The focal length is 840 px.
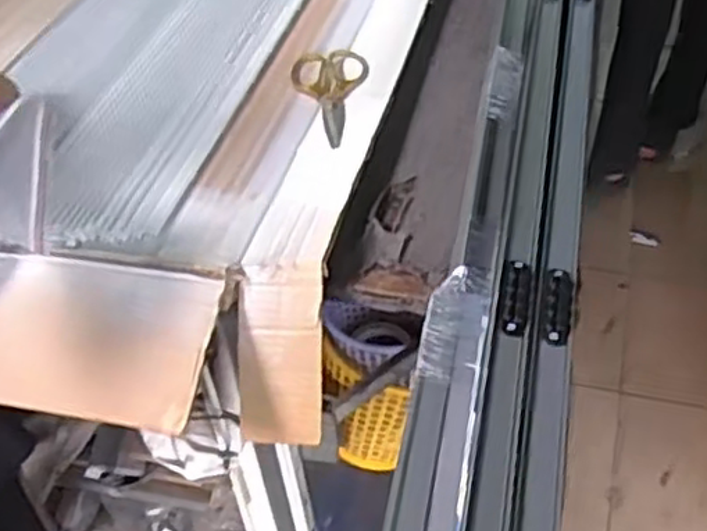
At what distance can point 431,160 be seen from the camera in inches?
35.07

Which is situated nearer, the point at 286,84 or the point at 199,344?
the point at 199,344

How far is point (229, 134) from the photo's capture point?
0.932 meters

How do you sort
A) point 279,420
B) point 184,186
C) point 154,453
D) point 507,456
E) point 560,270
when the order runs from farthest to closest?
point 154,453
point 184,186
point 279,420
point 560,270
point 507,456

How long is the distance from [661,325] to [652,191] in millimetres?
574

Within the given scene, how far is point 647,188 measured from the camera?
250.5cm

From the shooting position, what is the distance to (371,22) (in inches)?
42.44

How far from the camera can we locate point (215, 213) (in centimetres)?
82.8

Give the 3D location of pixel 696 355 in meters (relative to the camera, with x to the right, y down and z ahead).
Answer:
(0.861, 0.225, 2.035)

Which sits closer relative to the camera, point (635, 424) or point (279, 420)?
point (279, 420)

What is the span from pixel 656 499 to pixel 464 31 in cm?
115.1

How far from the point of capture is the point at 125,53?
3.513ft

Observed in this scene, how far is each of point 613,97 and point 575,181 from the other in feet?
5.266

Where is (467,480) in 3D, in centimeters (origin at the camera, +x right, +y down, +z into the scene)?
(7.5, 14.1, 53.7)

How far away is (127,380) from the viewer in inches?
28.56

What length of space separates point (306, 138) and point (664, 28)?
1533 mm

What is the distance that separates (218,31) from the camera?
3.611 feet

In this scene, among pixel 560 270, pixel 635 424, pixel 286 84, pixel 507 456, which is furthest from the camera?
pixel 635 424

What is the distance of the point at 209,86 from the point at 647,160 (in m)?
1.824

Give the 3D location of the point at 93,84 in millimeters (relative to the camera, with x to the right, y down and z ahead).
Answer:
(-297, -208, 1004)

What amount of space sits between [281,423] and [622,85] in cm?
176.5

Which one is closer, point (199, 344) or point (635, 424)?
point (199, 344)

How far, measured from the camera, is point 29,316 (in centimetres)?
75.3
